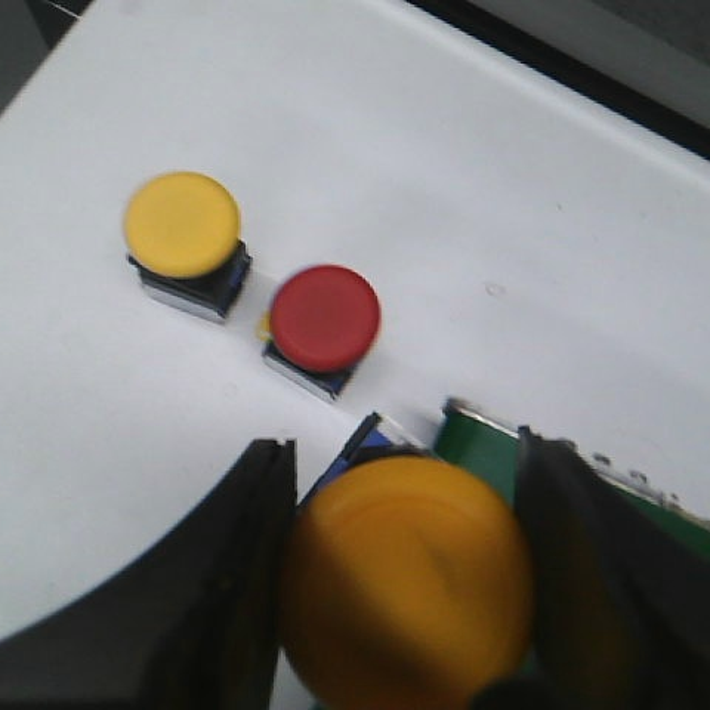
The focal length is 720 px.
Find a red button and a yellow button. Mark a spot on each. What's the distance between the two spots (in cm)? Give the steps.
Red button: at (324, 309), depth ≈ 25.1 cm
Yellow button: at (184, 222), depth ≈ 24.9 cm
Offset in the image plane ≈ 5.6 cm
Depth offset = 25.1 - 24.9 = 0.2 cm
Distance = sqrt(offset in the image plane^2 + depth offset^2) = sqrt(5.6^2 + 0.2^2) = 5.6 cm
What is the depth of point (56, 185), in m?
0.321
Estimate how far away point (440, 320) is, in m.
0.333
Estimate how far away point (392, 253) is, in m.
0.338
